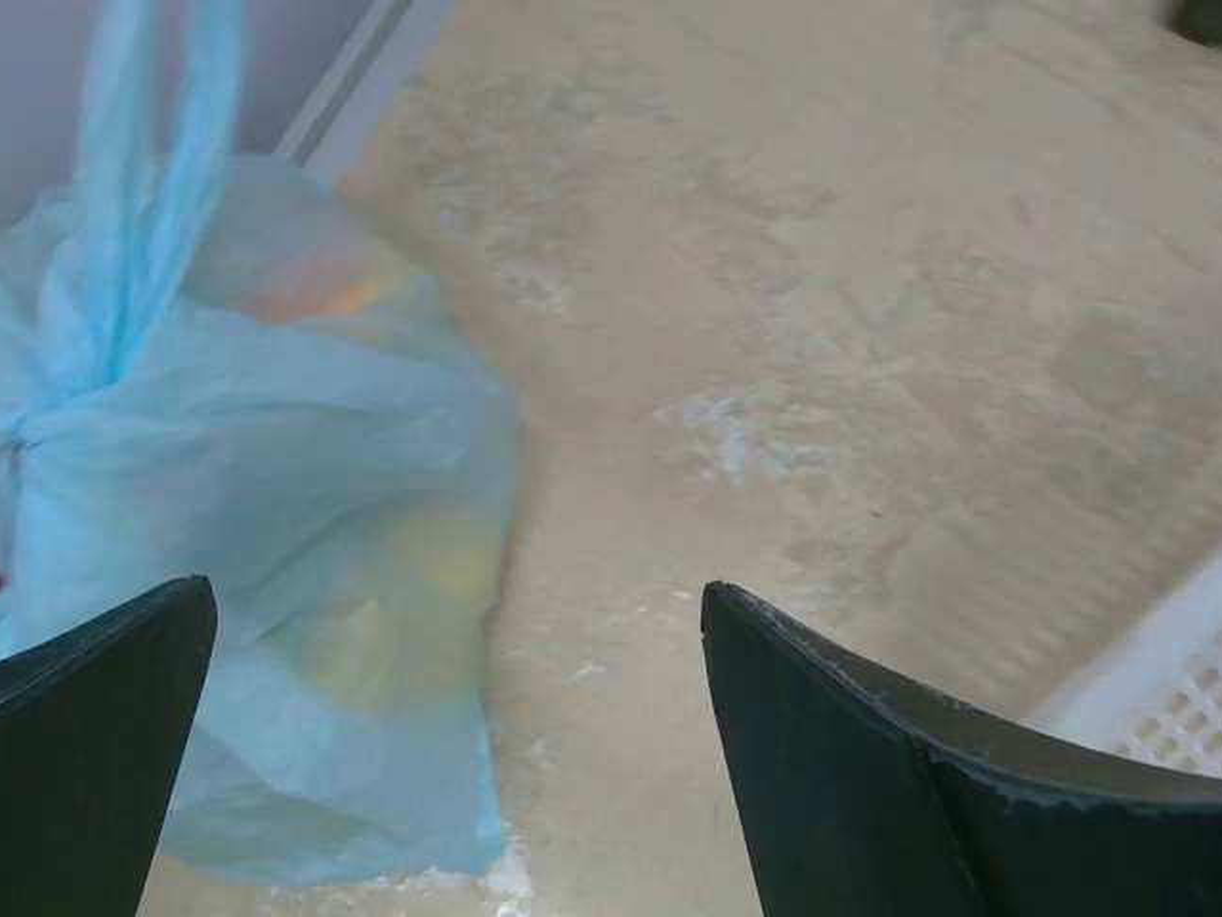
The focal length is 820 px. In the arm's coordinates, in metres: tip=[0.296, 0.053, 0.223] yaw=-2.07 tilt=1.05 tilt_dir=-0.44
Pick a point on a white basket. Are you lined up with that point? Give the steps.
White basket: at (1201, 726)
Spot straight below the gripper: (517, 619)
Offset right in the image: about 0.269 m
Offset up in the image: about -0.040 m
Image right, in the arm's axes = (cos(yaw), sin(yaw)) = (cos(-2.07), sin(-2.07)) = (-0.479, -0.878)
Image up, in the arm's axes = (-sin(yaw), cos(yaw)) = (0.878, -0.479)
Move = offset right * image right + offset up * image up = 0.269 * (-0.479, -0.878) + (-0.040) * (0.878, -0.479) = (-0.164, -0.217) m
New position = tip + move = (0.296, 0.053) + (-0.164, -0.217) = (0.132, -0.164) m
Length of the move = sqrt((-0.164)^2 + (-0.217)^2) = 0.272 m
Lined up (within 0.02 m)? 0.272 >= 0.02, so no
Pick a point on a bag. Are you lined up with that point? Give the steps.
Bag: at (212, 405)
Spot straight below the gripper: (517, 619)
Offset right in the image: about -0.080 m
Offset up in the image: about 0.058 m
Image right, in the arm's axes = (cos(yaw), sin(yaw)) = (cos(-2.07), sin(-2.07)) = (-0.479, -0.878)
Image up, in the arm's axes = (-sin(yaw), cos(yaw)) = (0.878, -0.479)
Move = offset right * image right + offset up * image up = -0.080 * (-0.479, -0.878) + 0.058 * (0.878, -0.479) = (0.089, 0.042) m
New position = tip + move = (0.296, 0.053) + (0.089, 0.042) = (0.385, 0.095) m
Length of the move = sqrt(0.089^2 + 0.042^2) = 0.098 m
Lined up (within 0.02 m)? 0.098 >= 0.02, so no
